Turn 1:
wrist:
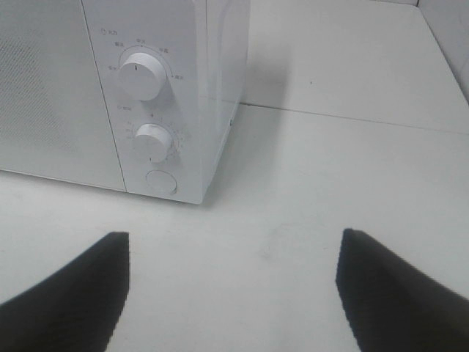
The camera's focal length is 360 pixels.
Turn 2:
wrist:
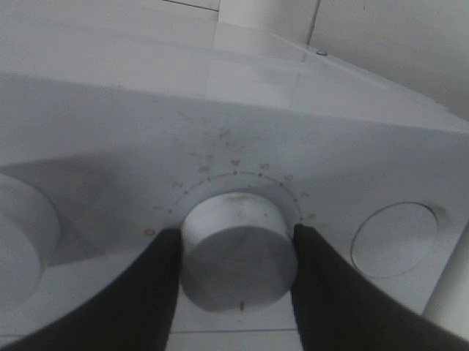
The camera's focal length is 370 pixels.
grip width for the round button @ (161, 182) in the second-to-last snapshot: 0.034 m
